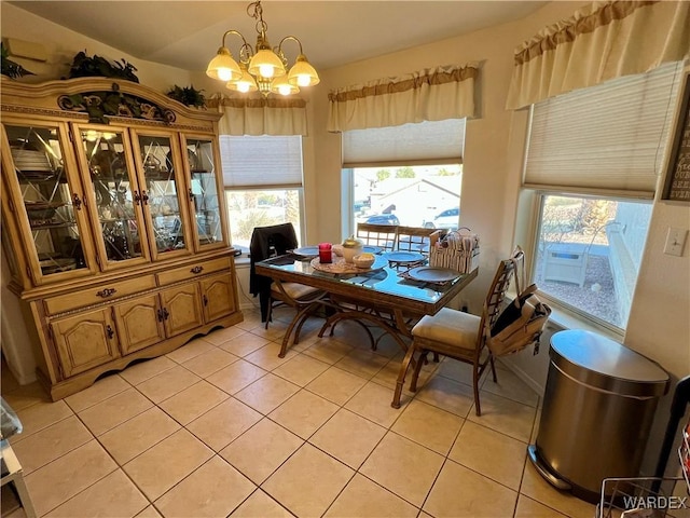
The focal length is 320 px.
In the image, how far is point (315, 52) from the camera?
2727 mm

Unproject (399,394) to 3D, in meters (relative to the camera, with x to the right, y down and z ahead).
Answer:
(0.35, 0.86, 2.03)

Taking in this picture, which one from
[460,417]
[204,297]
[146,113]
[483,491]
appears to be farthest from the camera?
[204,297]

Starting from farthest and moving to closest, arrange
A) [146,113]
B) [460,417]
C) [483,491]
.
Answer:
[146,113]
[460,417]
[483,491]

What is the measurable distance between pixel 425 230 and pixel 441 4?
1.57 meters

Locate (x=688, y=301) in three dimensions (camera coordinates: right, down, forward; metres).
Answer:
(1.40, 0.17, 1.31)

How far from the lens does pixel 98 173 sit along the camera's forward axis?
7.50 feet

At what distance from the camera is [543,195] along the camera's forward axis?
2240 mm

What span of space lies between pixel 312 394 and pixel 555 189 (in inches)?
82.2

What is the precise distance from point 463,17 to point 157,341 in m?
3.32

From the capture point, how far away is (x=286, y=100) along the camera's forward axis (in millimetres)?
3146

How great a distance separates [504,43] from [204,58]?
7.93ft

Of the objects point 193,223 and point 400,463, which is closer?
point 400,463

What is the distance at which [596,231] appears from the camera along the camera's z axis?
189 cm

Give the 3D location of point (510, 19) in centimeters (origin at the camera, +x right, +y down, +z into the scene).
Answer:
(114, -164, 220)

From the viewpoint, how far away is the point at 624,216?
1.73 meters

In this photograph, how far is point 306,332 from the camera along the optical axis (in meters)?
3.07

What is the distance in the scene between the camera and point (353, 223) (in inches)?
137

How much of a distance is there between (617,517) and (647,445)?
0.34m

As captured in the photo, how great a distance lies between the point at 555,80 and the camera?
182 centimetres

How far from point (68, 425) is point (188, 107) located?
2363 mm

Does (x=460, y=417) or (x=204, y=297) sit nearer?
(x=460, y=417)
